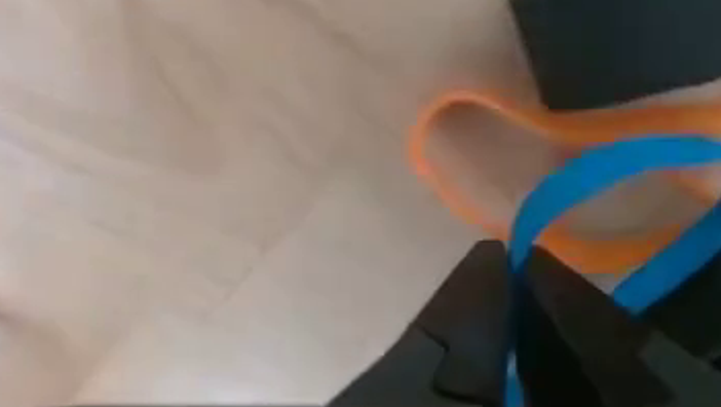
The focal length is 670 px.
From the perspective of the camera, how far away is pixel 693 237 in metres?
0.118

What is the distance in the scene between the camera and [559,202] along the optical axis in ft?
0.377

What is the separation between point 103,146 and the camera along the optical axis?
118mm

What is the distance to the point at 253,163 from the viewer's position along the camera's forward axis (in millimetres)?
119

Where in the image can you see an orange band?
[676,124]

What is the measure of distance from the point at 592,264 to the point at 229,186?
0.226ft

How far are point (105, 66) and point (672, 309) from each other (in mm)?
107

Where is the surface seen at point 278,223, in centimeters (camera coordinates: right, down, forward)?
(-1.4, 0.3, 12.4)

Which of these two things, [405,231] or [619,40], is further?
[405,231]

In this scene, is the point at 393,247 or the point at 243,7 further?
the point at 393,247

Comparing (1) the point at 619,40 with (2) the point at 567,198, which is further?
(2) the point at 567,198

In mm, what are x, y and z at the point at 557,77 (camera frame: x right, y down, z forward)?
(30, -19, 97)

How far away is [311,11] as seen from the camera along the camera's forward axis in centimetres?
10.5

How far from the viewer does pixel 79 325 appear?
0.137 m

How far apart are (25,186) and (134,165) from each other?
19 millimetres

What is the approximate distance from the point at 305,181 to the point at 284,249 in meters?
0.015

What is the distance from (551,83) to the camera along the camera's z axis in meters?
0.098

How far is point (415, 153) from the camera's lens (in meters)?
0.115
